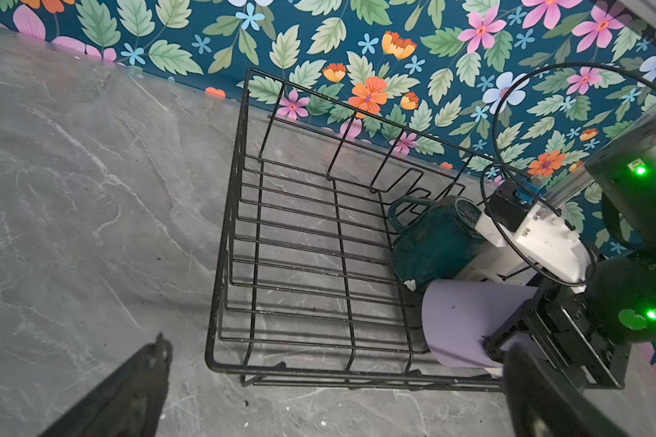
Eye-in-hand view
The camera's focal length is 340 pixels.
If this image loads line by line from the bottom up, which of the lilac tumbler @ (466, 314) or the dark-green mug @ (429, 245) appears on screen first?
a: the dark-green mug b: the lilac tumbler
b
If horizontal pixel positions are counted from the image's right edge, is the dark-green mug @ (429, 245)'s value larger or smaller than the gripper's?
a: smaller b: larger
a
